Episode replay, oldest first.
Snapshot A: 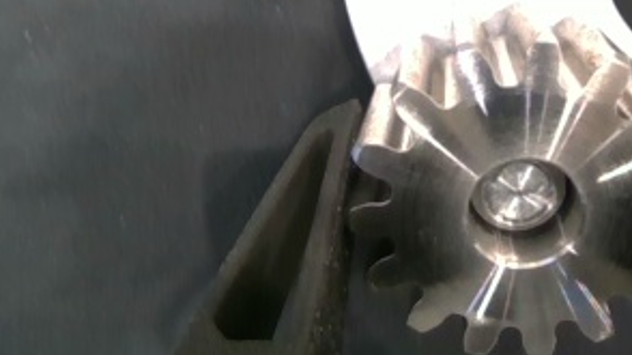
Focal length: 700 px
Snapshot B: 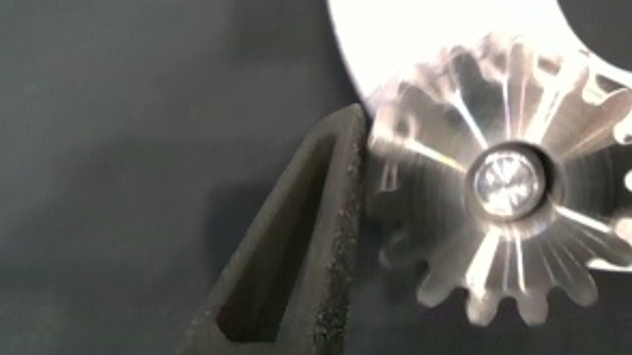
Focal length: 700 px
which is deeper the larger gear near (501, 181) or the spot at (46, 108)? The farther one is the spot at (46, 108).
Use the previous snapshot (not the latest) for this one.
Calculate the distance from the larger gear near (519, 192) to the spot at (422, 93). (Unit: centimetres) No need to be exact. approx 2 centimeters
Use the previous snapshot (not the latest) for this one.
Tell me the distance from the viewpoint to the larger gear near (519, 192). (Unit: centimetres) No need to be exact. Estimated at 10 centimeters.
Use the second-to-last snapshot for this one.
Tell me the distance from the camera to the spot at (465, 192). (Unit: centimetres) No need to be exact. Around 9 centimeters.
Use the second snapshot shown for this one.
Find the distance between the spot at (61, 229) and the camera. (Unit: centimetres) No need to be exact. I'd estimate 17 centimeters.
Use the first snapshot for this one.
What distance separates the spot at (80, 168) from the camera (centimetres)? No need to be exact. Looks like 16 centimeters.
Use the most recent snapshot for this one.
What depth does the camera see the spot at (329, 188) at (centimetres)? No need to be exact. It's 10 centimeters away.
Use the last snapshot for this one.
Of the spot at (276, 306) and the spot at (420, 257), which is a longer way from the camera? The spot at (420, 257).
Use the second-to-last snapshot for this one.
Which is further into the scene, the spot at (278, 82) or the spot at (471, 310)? The spot at (278, 82) is farther.
